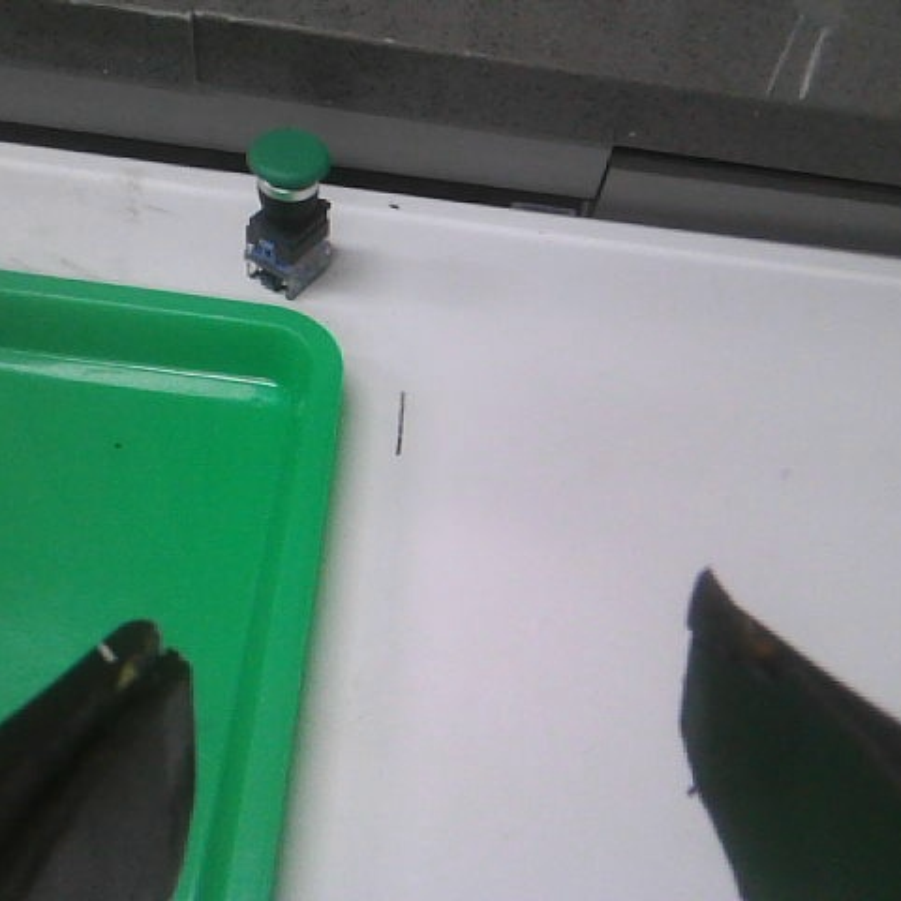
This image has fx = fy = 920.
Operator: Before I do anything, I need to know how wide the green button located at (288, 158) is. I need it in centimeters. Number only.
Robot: 3.7
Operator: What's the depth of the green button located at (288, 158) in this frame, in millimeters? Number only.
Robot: 427
